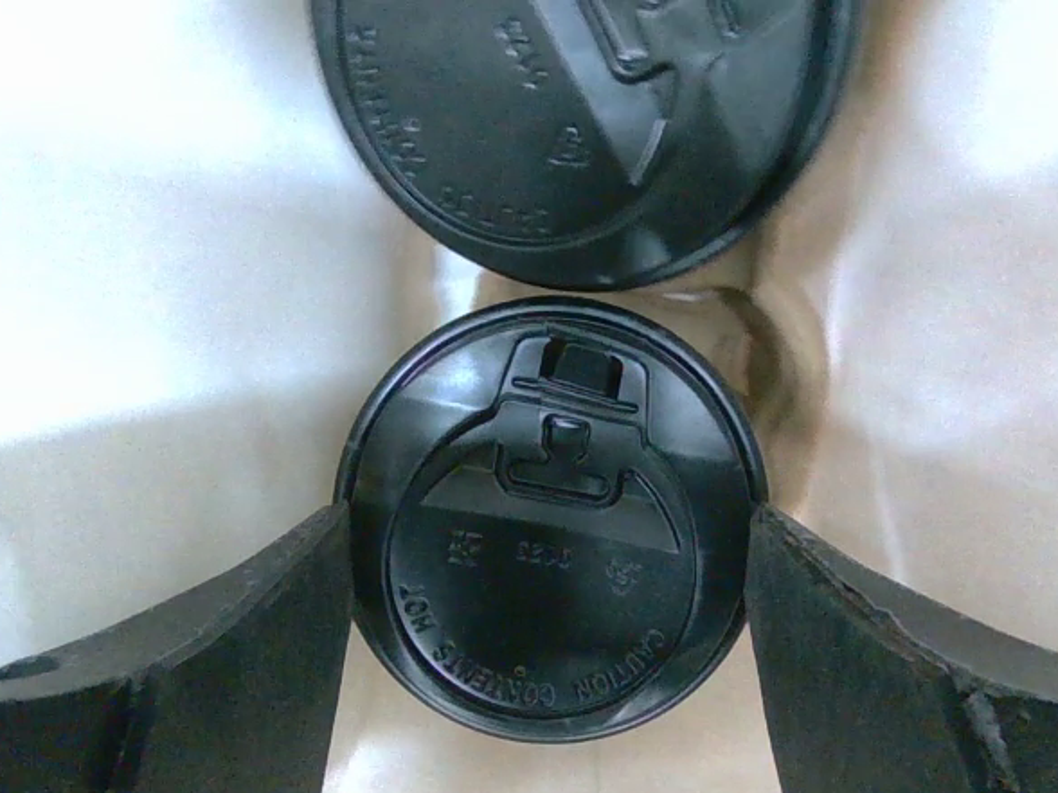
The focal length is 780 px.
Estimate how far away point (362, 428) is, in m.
0.14
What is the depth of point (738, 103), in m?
0.12
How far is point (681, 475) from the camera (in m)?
0.14
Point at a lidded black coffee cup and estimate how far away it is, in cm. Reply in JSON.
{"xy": [549, 594], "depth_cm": 14.5}
